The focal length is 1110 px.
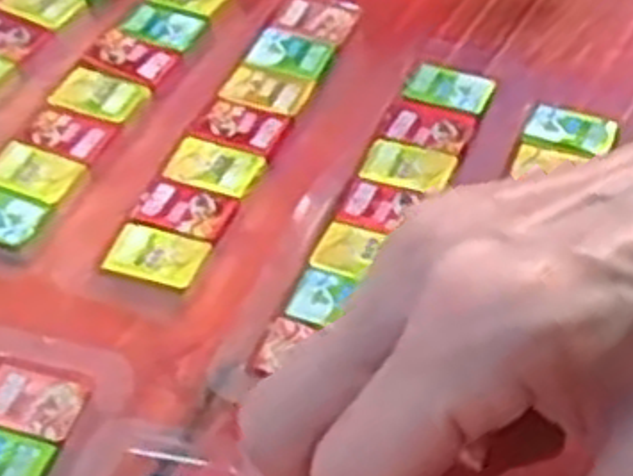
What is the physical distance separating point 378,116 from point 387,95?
0.011 metres

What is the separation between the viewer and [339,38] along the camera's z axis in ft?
1.169

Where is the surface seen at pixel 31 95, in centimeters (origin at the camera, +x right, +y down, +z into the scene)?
(-8.6, -4.3, 35.9)

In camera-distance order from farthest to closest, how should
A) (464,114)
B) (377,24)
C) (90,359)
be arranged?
(377,24), (464,114), (90,359)

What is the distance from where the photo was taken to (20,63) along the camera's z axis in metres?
0.357

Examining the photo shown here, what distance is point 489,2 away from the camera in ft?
1.219

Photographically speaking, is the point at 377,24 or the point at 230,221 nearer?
the point at 230,221

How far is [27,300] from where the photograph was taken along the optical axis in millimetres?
304

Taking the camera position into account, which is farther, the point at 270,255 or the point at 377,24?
the point at 377,24

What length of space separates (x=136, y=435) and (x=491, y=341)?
5.00 inches

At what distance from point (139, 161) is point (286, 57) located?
0.056 metres

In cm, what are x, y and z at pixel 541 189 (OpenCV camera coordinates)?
(4.1, -0.9, 20.2)

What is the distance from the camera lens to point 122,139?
33.6 cm

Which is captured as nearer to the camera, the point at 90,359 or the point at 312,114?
the point at 90,359

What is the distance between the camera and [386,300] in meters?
0.191

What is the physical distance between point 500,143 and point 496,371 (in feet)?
0.515

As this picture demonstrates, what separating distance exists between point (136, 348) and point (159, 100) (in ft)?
0.282

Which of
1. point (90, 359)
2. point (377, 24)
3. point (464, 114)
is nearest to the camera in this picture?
point (90, 359)

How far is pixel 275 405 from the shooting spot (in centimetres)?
20.1

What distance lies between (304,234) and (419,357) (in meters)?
0.129

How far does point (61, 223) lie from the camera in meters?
0.319

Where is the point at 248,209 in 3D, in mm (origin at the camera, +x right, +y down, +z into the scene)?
(-18, -8, 314)

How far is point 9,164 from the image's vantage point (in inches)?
12.95
